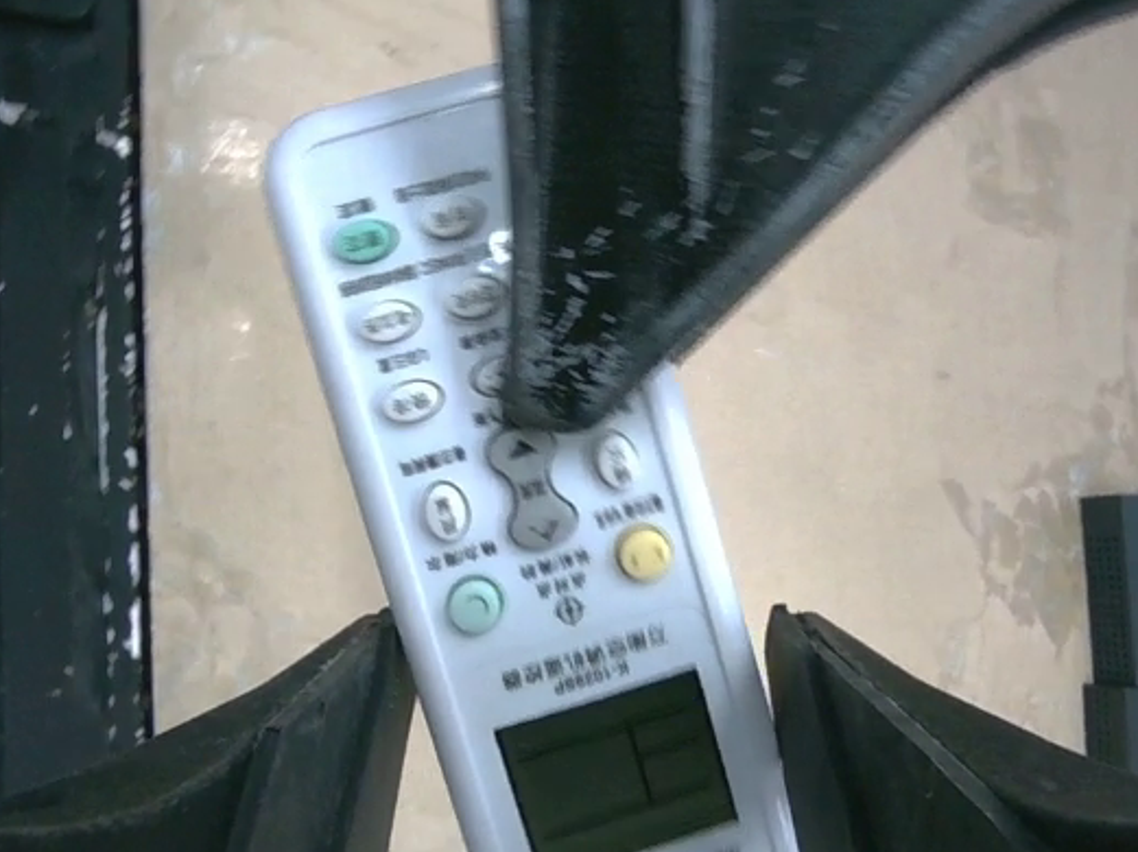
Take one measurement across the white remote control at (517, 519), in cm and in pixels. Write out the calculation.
True size ≈ 4.7 cm
Edges: (379, 562), (696, 464)
Apparent size = √((696 - 379)² + (562 - 464)²) = 332 px
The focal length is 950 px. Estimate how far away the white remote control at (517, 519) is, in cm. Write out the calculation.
Depth = focal length · true size / apparent size = 950 · 4.7 / 332 = 13.4 cm
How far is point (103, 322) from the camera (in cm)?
32.1
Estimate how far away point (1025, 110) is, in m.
0.543
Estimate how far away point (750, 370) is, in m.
0.436
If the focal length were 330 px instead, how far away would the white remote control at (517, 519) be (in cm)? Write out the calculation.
Depth = focal length · true size / apparent size = 330 · 4.7 / 332 = 4.7 cm
